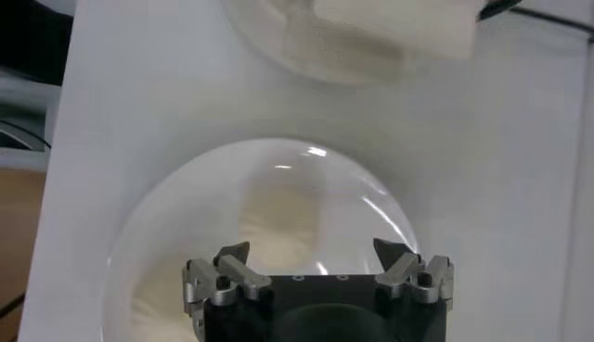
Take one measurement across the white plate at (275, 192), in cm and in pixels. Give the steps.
Actual size ~ 26.9 cm
Edges: (107, 279), (377, 181)
Size in the image = sqrt((377 - 107)**2 + (279 - 181)**2) = 287 px
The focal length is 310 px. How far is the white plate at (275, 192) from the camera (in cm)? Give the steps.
Distance = focal length * actual size / size in the image = 310 * 26.9 / 287 = 29.1 cm
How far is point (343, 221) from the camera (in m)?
0.321
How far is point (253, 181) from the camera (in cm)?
30.1
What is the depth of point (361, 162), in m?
0.333
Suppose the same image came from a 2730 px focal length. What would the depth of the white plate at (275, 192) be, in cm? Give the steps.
Distance = focal length * actual size / size in the image = 2730 * 26.9 / 287 = 255.9 cm
